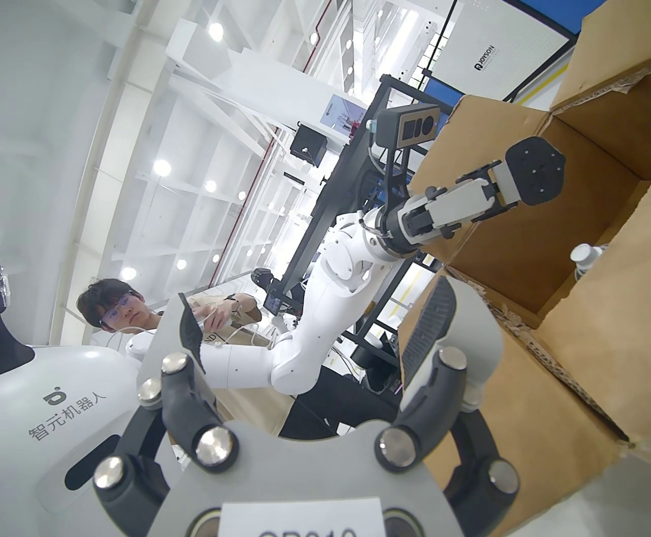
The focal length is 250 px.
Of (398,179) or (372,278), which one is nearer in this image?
(398,179)

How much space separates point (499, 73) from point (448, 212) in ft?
11.443

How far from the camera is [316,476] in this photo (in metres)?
0.054

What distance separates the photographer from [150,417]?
2.87 inches

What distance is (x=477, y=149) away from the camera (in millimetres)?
327

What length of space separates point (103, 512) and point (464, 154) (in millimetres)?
608

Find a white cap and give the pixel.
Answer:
[585,256]

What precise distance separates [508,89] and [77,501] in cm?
401.2

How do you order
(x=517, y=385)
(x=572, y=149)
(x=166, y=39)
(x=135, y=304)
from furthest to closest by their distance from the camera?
(x=166, y=39)
(x=135, y=304)
(x=572, y=149)
(x=517, y=385)

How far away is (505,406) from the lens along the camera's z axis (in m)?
0.148

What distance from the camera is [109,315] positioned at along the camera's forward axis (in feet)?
3.577

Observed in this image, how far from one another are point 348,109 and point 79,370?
400.4 cm

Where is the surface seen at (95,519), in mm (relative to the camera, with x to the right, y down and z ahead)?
(-221, 253, 221)

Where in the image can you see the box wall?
(509, 387)

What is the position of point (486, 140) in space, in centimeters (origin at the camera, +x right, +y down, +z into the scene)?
(23.7, -17.7, 32.0)

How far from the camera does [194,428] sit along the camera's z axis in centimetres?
6.2

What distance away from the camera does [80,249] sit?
11.497ft

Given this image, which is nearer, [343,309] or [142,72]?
[343,309]

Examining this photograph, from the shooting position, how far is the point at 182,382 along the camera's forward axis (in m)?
0.073
